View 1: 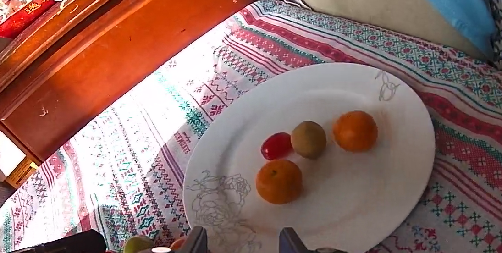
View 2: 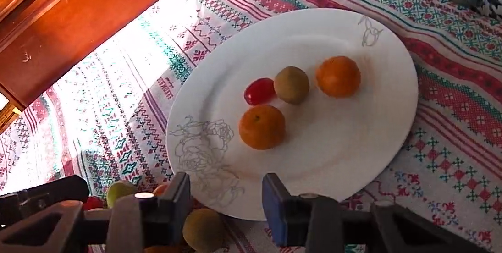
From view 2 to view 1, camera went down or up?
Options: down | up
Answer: up
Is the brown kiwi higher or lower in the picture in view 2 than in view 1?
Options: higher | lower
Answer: higher
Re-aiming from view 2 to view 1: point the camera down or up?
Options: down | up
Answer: up
